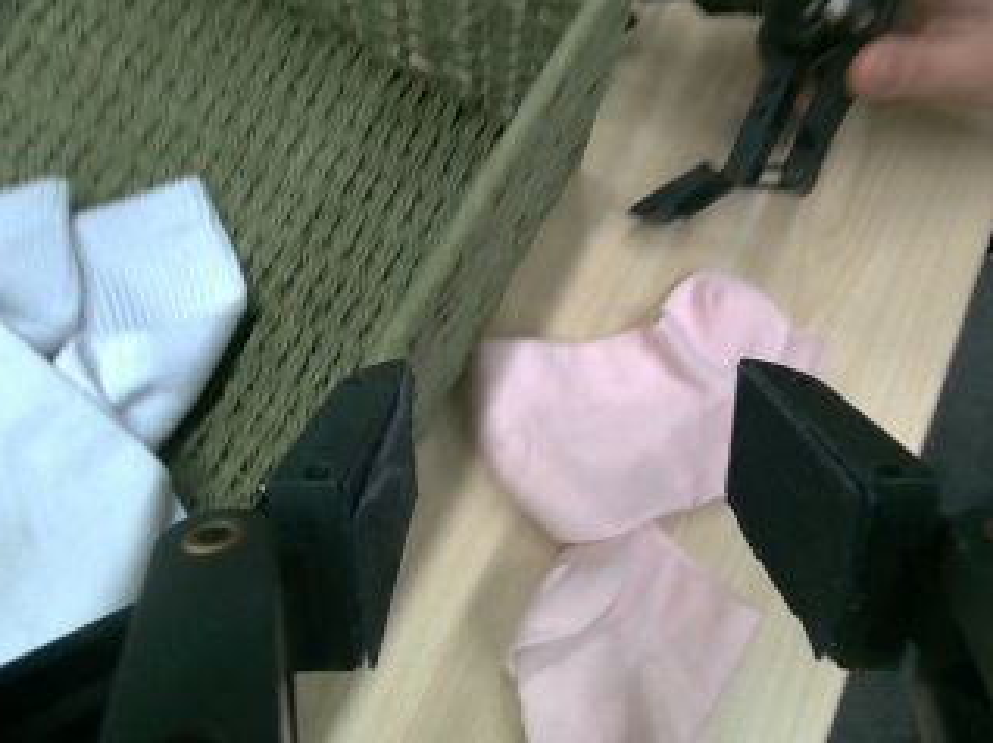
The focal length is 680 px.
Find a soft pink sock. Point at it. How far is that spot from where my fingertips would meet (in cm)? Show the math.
Where the fingertips would meet: pixel (567, 413), depth ≈ 11.4 cm
Soft pink sock: pixel (607, 410), depth ≈ 27.9 cm
Ahead = object depth - fingertip depth = 27.9 - 11.4 = 16.5 cm
Right of the fingertips ≈ 3.0 cm
Down from the fingertips ≈ 1.0 cm
Distance = √(ahead² + right² + down²) = √(16.5² + 3.0² + 1.0²) = 16.8 cm
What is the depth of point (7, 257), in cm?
24.7
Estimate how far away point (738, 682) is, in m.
0.26
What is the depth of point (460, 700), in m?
0.24
